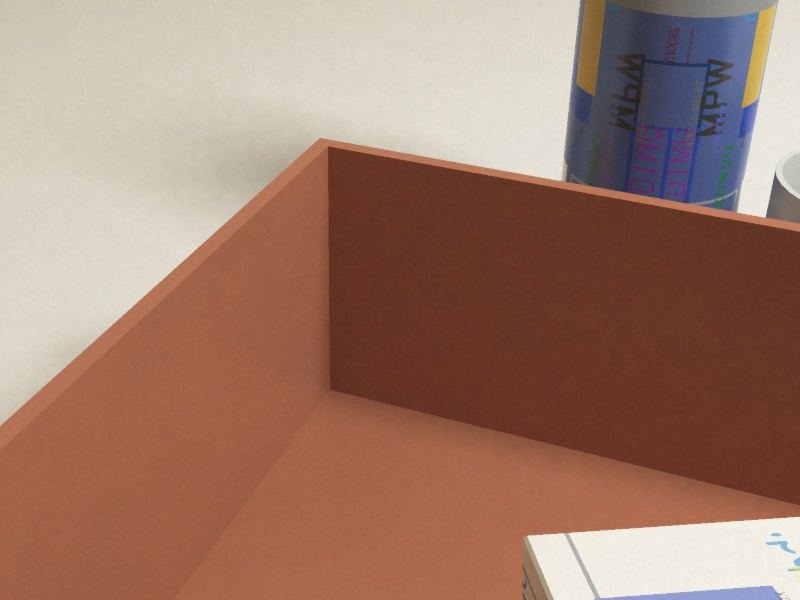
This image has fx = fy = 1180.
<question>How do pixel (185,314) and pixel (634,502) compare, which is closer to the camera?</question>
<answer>pixel (185,314)</answer>
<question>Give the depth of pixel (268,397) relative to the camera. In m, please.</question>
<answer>0.459</answer>
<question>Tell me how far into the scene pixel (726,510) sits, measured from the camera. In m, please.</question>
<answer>0.462</answer>
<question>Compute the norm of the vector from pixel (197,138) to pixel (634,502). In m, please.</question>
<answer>0.414</answer>
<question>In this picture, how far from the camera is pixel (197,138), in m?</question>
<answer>0.762</answer>
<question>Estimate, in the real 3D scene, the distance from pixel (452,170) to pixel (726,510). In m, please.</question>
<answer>0.170</answer>
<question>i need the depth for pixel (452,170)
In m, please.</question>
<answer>0.449</answer>
